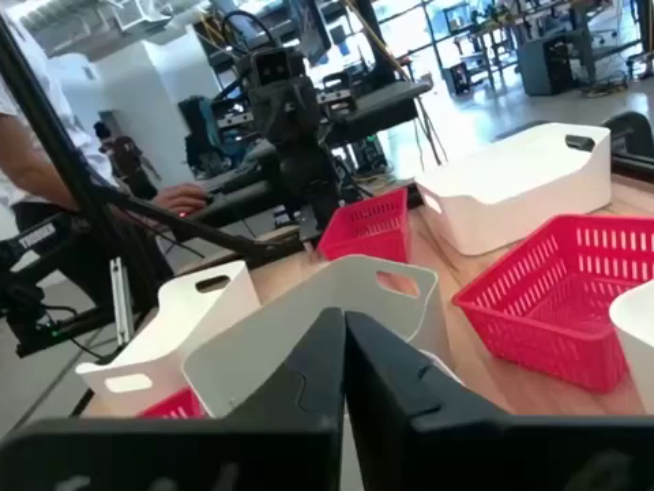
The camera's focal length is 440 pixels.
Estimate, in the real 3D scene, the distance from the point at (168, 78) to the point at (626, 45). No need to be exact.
4455 mm

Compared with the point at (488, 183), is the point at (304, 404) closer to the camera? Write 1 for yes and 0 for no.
1

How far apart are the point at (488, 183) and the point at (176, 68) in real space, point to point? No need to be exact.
4736 mm

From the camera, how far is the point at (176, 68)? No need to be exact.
4603 mm

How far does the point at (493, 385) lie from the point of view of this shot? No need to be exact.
328 mm

